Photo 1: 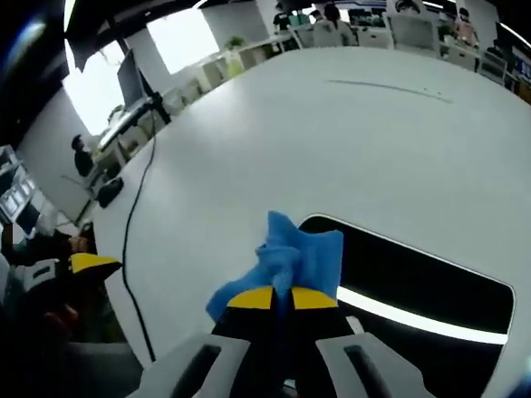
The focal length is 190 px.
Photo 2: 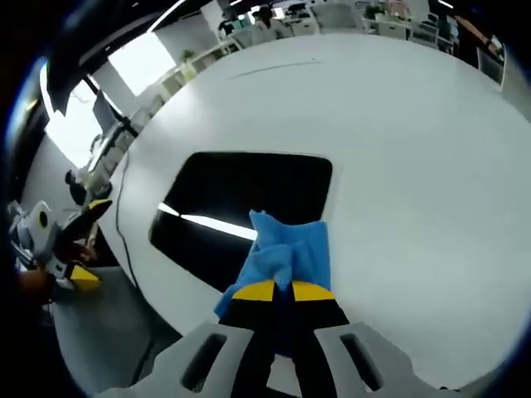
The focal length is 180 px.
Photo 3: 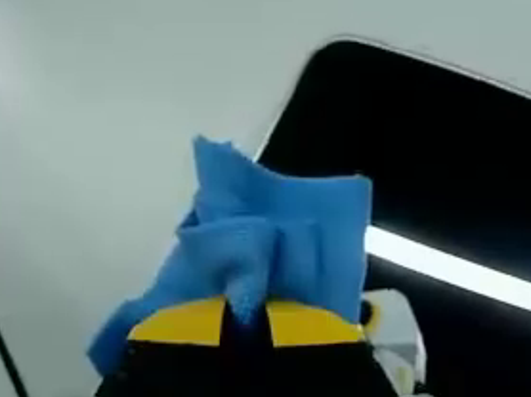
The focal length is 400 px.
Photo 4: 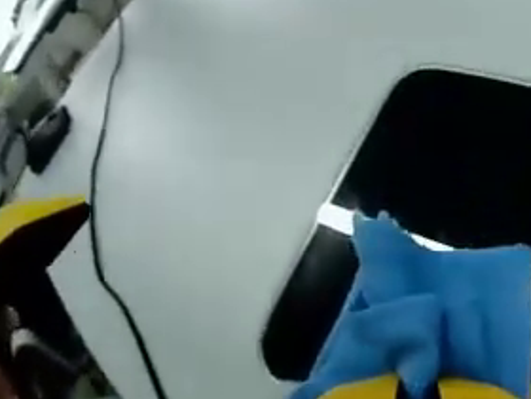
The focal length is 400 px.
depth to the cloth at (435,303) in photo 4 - 103 millimeters
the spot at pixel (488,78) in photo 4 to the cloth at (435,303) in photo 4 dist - 107 millimeters
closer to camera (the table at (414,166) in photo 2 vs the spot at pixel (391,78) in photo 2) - The table at (414,166) in photo 2
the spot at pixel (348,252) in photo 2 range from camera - 129 millimeters
